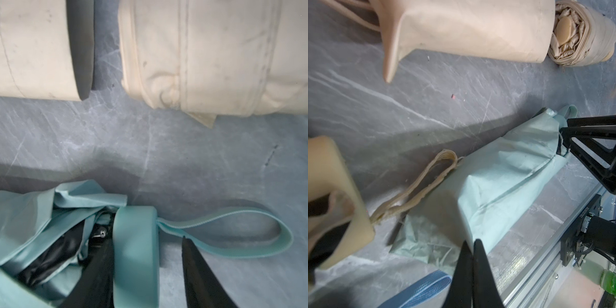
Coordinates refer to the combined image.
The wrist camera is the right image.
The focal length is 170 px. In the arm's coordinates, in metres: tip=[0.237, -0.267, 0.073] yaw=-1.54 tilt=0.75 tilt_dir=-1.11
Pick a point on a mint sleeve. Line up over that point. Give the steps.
Mint sleeve: at (489, 186)
Where the gripper would land: (426, 206)
Error right in the picture ~ 0.031 m
Error up in the picture ~ 0.020 m
Picture right, in the arm's axes = (cos(yaw), sin(yaw)) = (cos(-1.54), sin(-1.54)) = (0.031, -1.000)
Picture up, in the arm's axes = (-sin(yaw), cos(yaw)) = (1.000, 0.031)
Move = error right * picture right + error up * picture up = 0.031 * (0.031, -1.000) + 0.020 * (1.000, 0.031) = (0.021, -0.030) m
Goal = tip + move = (0.237, -0.267) + (0.021, -0.030) = (0.258, -0.297) m
Distance to move = sqrt(0.021**2 + (-0.030)**2) = 0.037 m
Lined up before moving (within 0.02 m)? 0.037 >= 0.02, so no
